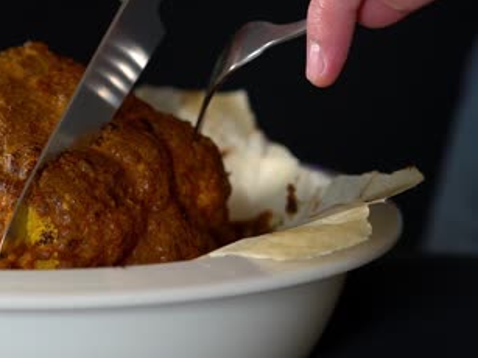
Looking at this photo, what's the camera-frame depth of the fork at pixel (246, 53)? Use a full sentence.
The fork at pixel (246, 53) has a depth from the camera of 99.5 cm.
